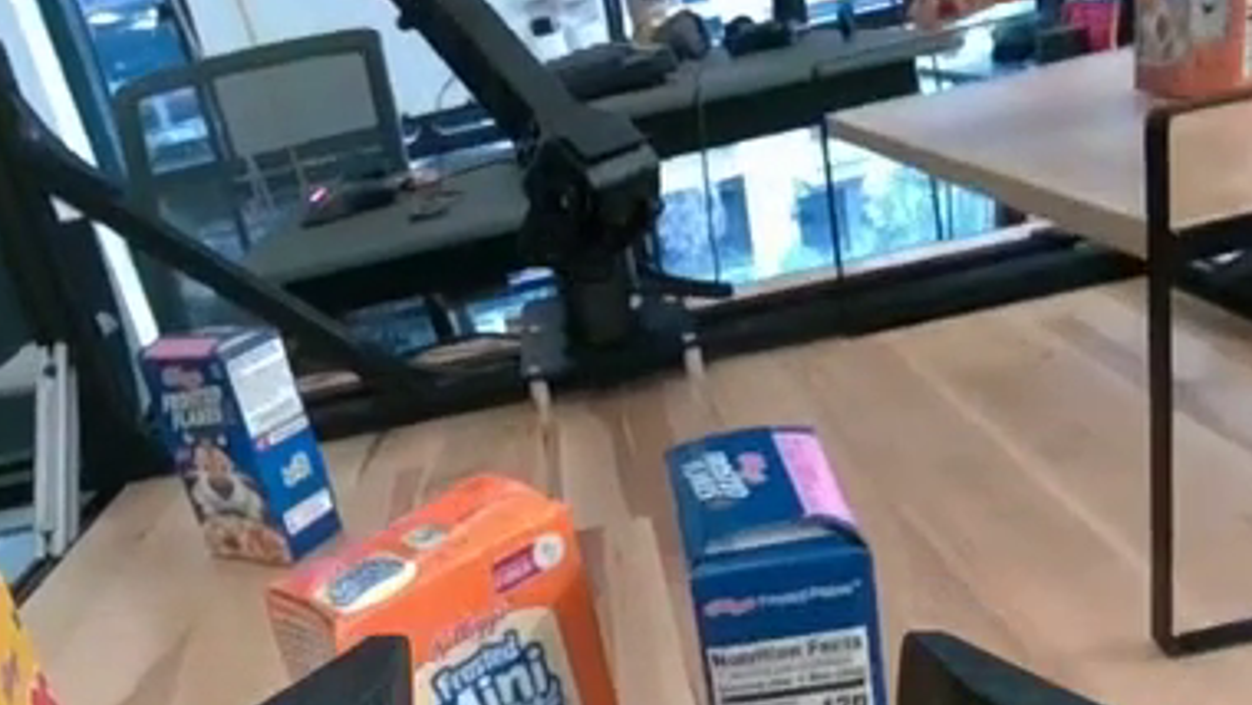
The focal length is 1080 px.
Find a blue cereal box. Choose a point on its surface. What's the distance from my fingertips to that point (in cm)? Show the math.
Where the fingertips would meet: at (675, 676), depth ≈ 10.9 cm
Blue cereal box: at (779, 555), depth ≈ 23.7 cm
Forward = object depth − fingertip depth = 23.7 − 10.9 = 12.8 cm
Right of the fingertips ≈ 3.5 cm
Down from the fingertips ≈ -0.5 cm
Distance = √(forward² + right² + down²) = √(12.8² + 3.5² + (-0.5)²) = 13.3 cm
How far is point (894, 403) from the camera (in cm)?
61.8
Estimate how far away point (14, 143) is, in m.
0.680
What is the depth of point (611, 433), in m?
0.666
